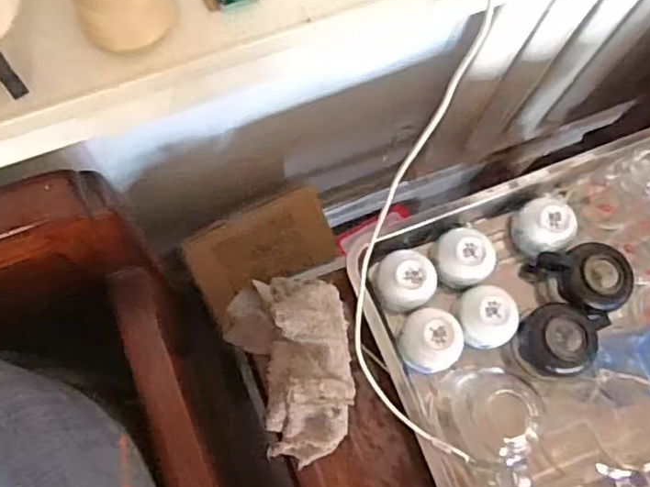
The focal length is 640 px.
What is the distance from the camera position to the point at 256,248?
79.3 cm

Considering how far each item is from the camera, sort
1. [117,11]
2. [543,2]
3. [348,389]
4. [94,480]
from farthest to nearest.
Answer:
1. [543,2]
2. [348,389]
3. [94,480]
4. [117,11]

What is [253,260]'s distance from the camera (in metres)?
0.795

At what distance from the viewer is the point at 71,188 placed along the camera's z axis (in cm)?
44.0

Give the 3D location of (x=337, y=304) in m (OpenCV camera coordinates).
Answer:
(0.011, 0.060, 0.629)

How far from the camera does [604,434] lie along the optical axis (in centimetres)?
64.7

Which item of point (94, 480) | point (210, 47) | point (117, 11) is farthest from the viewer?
point (94, 480)

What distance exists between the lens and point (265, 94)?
2.466 ft

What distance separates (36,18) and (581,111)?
0.899m

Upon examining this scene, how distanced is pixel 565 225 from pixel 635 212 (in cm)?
8.8

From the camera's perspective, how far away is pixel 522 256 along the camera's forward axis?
2.292ft

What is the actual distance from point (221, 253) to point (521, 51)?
1.412ft

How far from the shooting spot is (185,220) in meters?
0.936

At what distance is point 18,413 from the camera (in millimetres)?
436

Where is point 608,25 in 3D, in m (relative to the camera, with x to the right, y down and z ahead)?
(0.337, -0.262, 0.776)

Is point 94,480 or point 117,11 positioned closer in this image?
point 117,11

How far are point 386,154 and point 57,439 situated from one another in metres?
0.689

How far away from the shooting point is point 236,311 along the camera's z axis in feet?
2.189

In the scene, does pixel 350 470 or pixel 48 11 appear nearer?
pixel 48 11

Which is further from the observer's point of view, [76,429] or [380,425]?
[380,425]

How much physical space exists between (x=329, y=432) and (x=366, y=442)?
0.045m

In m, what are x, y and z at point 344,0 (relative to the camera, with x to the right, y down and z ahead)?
(0.012, -0.151, 0.394)

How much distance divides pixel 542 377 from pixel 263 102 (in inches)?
17.02
